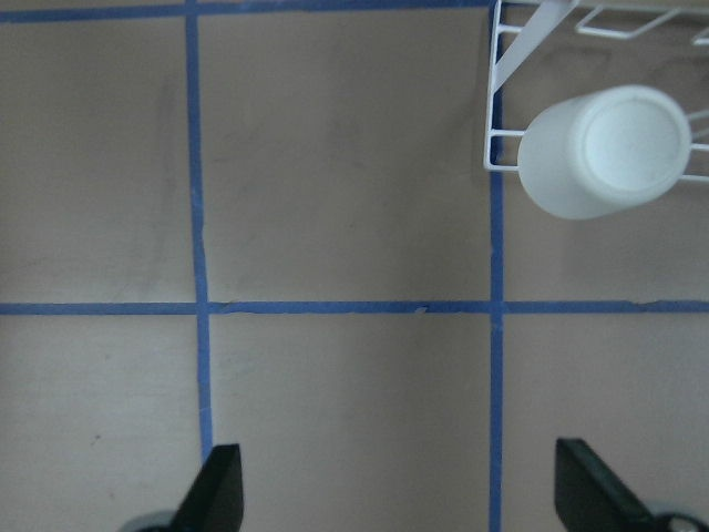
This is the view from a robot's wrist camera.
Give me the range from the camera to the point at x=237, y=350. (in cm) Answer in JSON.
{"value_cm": 42.2}

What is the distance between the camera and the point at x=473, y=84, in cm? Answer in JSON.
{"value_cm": 39.8}

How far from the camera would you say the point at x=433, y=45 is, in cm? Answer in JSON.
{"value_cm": 39.8}

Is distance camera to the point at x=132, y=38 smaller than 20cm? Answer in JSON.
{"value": false}

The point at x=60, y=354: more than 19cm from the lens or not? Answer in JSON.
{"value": true}

